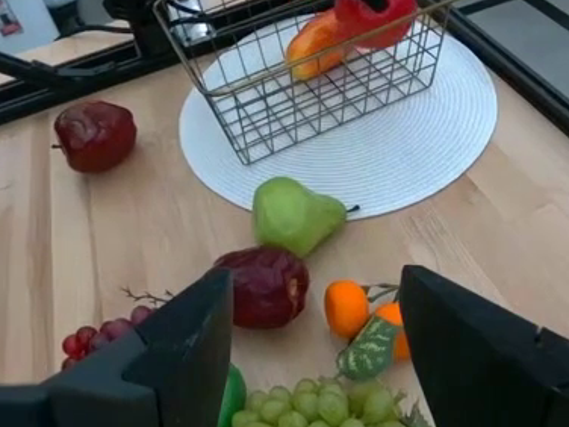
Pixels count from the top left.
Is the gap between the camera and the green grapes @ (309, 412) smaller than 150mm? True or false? False.
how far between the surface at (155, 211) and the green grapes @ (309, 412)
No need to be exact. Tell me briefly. As the crow flies, the surface at (155, 211) to the green grapes @ (309, 412) is 284mm.
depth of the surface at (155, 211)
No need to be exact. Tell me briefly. The camera sees the surface at (155, 211) at a depth of 518mm.
